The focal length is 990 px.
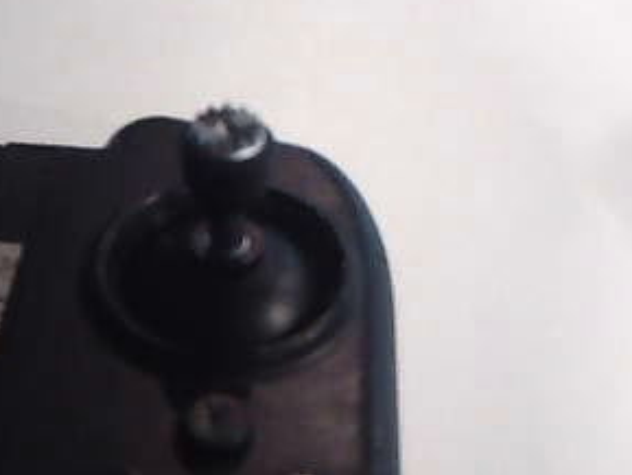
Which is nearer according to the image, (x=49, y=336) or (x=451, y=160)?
(x=49, y=336)

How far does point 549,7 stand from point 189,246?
13.0 centimetres

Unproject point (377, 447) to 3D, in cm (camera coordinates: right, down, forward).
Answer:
(0.6, 2.1, 9.8)

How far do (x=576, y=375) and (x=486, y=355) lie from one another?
0.047 ft

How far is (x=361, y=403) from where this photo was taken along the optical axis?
10.2 centimetres

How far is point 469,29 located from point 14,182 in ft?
0.351

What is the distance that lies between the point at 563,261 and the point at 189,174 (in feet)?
0.297

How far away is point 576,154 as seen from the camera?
189 millimetres

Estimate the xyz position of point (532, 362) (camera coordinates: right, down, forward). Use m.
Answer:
(0.035, 0.020, 0.159)

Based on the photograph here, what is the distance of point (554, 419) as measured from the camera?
0.501ft

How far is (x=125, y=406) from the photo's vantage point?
10.0cm

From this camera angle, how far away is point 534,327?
0.537ft

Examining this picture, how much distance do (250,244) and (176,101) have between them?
8.6 centimetres

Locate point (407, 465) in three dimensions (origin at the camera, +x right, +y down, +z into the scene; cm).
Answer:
(1.4, 3.4, 14.6)

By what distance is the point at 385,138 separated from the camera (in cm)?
18.9

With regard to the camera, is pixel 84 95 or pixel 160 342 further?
pixel 84 95

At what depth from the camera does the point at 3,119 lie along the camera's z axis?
0.185 m

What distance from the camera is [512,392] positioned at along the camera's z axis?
15.5 cm

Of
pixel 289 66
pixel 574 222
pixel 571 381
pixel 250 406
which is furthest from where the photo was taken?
pixel 289 66

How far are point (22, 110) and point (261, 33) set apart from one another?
5.0 centimetres

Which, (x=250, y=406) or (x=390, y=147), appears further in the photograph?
(x=390, y=147)

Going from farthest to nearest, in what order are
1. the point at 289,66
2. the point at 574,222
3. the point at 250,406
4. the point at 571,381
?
the point at 289,66
the point at 574,222
the point at 571,381
the point at 250,406

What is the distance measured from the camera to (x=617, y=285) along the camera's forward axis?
0.559 ft
